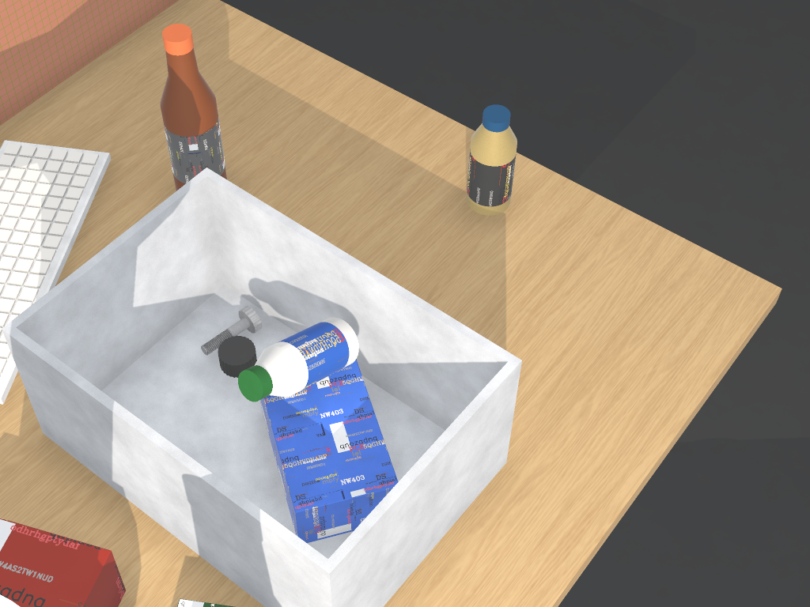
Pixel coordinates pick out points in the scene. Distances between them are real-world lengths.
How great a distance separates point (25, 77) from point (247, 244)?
44.6 cm

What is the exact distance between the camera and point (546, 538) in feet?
3.74

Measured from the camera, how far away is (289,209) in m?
1.40

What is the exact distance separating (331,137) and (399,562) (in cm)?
60.3

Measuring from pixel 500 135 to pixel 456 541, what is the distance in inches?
17.64

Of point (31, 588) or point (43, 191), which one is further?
point (43, 191)

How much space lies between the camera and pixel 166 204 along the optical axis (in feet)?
3.84

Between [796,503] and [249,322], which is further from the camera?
[796,503]

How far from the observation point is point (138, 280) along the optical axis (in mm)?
1189

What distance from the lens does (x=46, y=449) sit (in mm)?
1192

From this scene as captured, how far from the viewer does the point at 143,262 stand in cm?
118.1

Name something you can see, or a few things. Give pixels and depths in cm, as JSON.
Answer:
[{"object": "cap", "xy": [236, 355], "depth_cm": 123.8}]

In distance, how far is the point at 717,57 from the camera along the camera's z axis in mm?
2738

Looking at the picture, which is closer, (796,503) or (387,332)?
(387,332)

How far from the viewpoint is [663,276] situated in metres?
1.35

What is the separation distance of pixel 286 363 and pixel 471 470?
0.641 ft

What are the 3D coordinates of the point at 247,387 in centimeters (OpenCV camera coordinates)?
(-14.0, 7.5, 107.6)

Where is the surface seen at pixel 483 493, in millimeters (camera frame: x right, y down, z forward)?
(76, 184, 1169)
